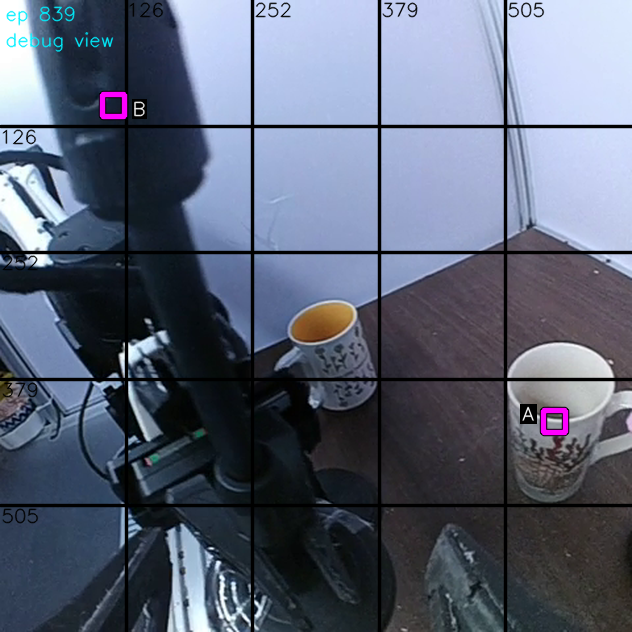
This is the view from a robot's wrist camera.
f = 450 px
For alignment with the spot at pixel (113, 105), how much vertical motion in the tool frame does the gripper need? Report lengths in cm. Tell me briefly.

9.1 centimetres up relative to the gripper axis.

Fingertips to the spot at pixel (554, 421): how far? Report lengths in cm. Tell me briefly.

About 28.0 centimetres from the spot at pixel (554, 421).

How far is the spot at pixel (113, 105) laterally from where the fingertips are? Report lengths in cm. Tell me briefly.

Roughly 2.6 centimetres left.

